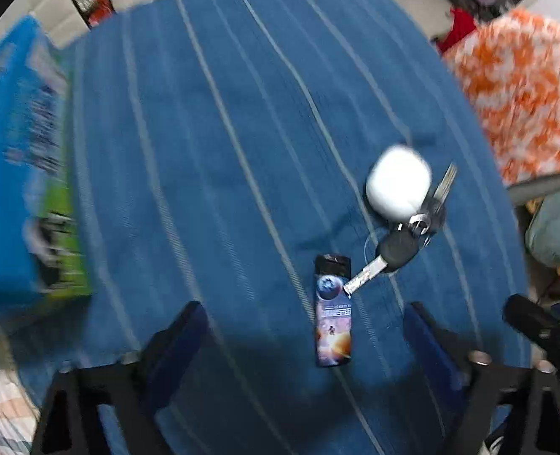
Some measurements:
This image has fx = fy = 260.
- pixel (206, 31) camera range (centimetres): 22
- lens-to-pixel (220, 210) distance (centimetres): 20
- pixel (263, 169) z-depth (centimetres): 21
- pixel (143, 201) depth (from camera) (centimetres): 20
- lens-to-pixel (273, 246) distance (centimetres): 20
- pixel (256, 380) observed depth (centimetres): 19
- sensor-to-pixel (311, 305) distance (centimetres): 20
